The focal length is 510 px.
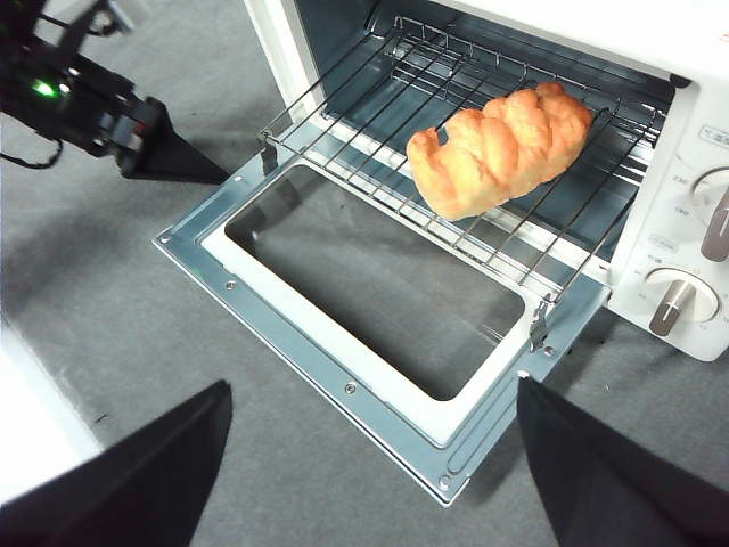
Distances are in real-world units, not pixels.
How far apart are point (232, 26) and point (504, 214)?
46.6cm

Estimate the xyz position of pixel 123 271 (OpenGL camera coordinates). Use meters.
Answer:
(-0.219, 0.000, -0.451)

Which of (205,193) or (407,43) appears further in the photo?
(205,193)

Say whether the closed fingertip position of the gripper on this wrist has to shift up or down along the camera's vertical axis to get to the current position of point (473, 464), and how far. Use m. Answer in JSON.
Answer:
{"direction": "down", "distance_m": 0.081}

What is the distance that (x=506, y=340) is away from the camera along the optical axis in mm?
340

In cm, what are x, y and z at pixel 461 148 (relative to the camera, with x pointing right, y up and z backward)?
(4.9, 6.9, -28.8)

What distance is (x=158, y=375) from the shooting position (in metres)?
0.39

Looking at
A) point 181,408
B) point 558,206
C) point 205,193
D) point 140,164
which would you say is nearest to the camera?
point 181,408

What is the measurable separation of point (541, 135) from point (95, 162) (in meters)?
0.46

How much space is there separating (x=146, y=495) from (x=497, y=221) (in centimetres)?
30.8

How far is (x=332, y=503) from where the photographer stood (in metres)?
0.32

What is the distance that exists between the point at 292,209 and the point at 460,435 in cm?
25.1

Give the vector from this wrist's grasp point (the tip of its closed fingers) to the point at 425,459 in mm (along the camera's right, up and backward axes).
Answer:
(29, -80, -177)

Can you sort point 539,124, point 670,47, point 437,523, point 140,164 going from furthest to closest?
point 140,164 > point 437,523 > point 539,124 > point 670,47

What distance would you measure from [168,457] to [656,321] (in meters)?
0.26

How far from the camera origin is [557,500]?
101 millimetres

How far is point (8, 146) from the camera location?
0.58 meters

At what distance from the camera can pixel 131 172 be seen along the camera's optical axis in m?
0.45

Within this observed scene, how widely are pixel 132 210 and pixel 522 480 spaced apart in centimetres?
41.0

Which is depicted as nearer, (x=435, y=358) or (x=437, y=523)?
(x=437, y=523)

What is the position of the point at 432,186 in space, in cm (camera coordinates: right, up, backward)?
(3.3, 4.9, -29.1)

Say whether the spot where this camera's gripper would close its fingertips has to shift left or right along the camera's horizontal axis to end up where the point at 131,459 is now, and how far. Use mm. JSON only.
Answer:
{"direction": "left", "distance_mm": 41}

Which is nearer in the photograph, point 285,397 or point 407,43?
point 285,397

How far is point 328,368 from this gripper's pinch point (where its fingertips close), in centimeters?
22.2

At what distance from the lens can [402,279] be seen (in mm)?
401

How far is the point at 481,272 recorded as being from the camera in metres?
0.39

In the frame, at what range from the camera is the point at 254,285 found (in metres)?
0.38
